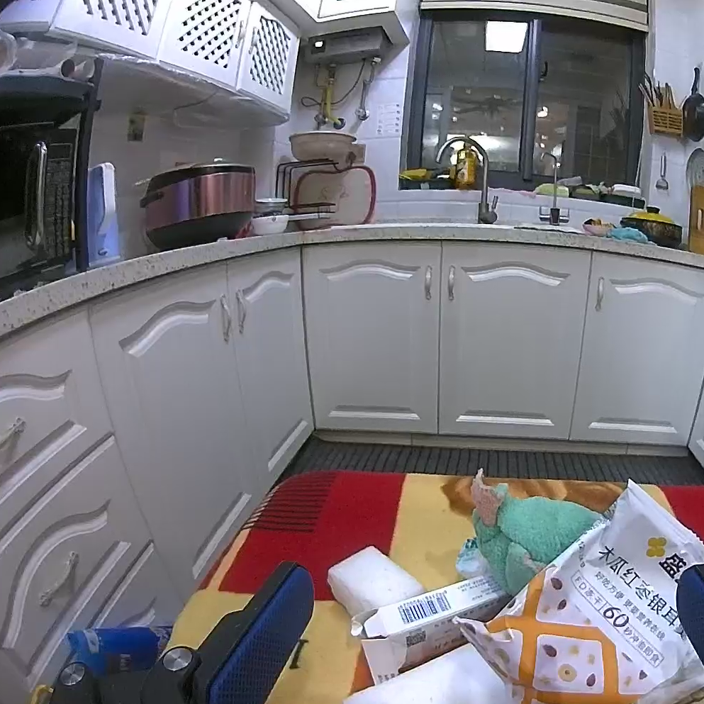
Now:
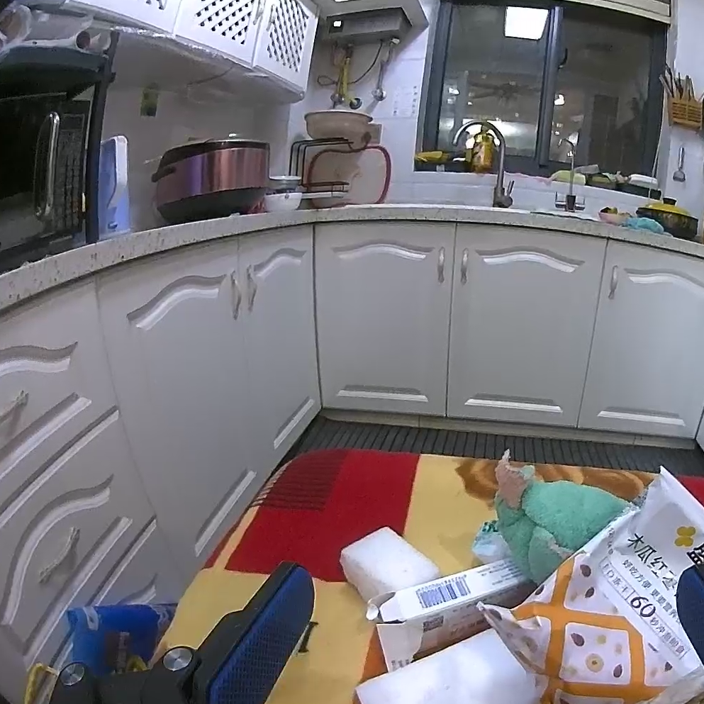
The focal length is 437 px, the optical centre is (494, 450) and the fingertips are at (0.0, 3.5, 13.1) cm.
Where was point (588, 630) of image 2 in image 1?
[561, 641]
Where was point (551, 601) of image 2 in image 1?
[523, 614]
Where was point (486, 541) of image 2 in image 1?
[469, 557]
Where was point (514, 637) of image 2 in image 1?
[488, 650]
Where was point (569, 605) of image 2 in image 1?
[541, 617]
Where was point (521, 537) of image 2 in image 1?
[498, 553]
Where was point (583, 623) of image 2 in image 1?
[555, 634]
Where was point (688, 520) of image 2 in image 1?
[659, 531]
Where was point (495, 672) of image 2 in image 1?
[477, 683]
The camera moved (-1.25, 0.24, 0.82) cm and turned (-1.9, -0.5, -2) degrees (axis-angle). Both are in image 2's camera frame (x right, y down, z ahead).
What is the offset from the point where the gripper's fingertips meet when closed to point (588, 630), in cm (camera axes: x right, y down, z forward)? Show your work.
In image 1: (561, 641)
Lens distortion: too large to triangulate
Depth by eye ≈ 17.6 cm
Right of the camera ≈ 4.1 cm
Down from the camera ≈ 7.9 cm
From the fingertips = (right, down, depth) - fingertips = (4.1, 7.9, 17.6) - (0.0, 3.5, 13.1) = (4.1, 4.4, 4.5) cm
Between the fingers? no
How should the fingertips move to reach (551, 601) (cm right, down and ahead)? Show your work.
In image 1: (523, 614)
Lens distortion: small
With the camera's turn undone = (523, 614) rotated by (1.9, 0.5, 2) degrees = (521, 599)
Parallax in x = 521 - 551 = -30 px
Pixels from centre = 521 - 494 = 27 px
Depth = (focal length × move right - pixels from centre × move ahead) / parallax = (437 × (-1.25) - 27 × 0.82) / (-30) = (-546.25 - 22.14) / (-30) = -568.39 / (-30) = 18.9 cm
Right of the camera ≈ 2.6 cm
Down from the camera ≈ 6.9 cm
From the fingertips = (right, down, depth) - fingertips = (2.6, 6.9, 18.9) - (0.0, 3.5, 13.1) = (2.6, 3.4, 5.8) cm
Between the fingers? no
